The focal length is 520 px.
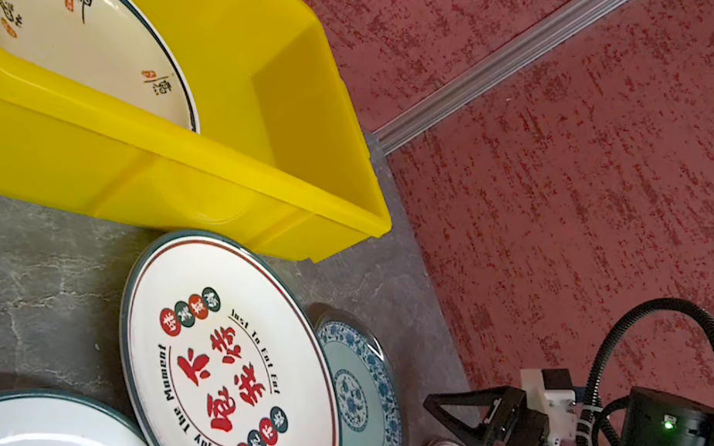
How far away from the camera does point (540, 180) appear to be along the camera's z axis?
87.1cm

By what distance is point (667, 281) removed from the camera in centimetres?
77.3

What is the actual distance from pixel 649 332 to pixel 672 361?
0.042 metres

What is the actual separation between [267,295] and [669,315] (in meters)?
0.593

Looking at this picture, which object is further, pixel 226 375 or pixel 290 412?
pixel 290 412

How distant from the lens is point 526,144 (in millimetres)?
890

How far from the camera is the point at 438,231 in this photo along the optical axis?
93.2cm

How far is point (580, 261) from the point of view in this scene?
0.824 meters

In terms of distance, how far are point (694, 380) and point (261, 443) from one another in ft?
2.060

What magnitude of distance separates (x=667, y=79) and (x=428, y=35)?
0.330m

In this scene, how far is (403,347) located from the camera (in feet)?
2.116

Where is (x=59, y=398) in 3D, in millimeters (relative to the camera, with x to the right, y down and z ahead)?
(-143, 79, 226)

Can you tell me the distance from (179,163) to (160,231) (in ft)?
0.314

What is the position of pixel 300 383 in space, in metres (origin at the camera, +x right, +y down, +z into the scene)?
(-0.047, 0.120, 0.407)

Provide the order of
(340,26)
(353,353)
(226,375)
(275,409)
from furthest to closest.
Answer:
(340,26), (353,353), (275,409), (226,375)

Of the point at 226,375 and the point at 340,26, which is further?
the point at 340,26

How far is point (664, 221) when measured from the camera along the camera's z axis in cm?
78.8

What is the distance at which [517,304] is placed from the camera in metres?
0.854

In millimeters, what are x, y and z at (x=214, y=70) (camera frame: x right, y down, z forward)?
(-148, -144, 522)

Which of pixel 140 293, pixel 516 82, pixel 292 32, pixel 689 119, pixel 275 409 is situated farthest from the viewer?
pixel 516 82

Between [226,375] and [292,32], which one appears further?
[292,32]

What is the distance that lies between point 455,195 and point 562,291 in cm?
21.7

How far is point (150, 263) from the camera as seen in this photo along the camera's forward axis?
0.314 metres
